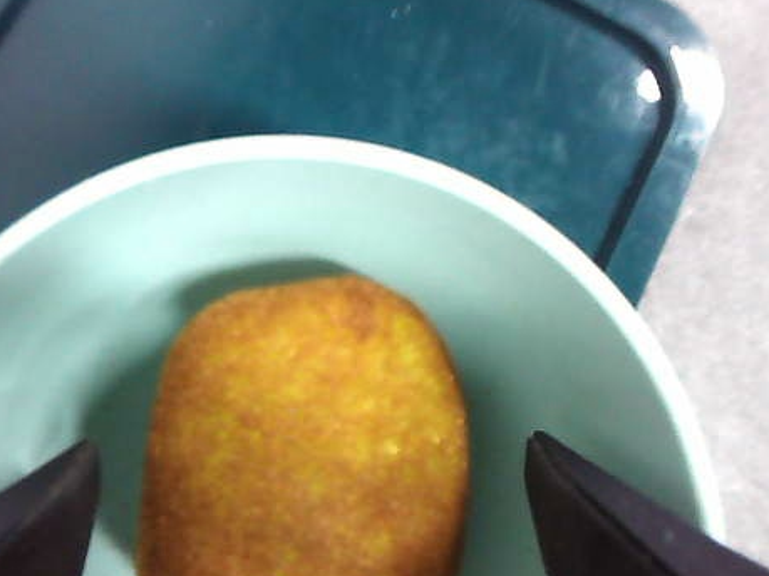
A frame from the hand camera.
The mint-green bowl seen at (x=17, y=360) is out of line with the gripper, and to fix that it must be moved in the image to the right.
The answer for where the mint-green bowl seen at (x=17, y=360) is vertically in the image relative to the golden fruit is up.
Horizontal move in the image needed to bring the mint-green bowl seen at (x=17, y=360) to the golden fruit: right.
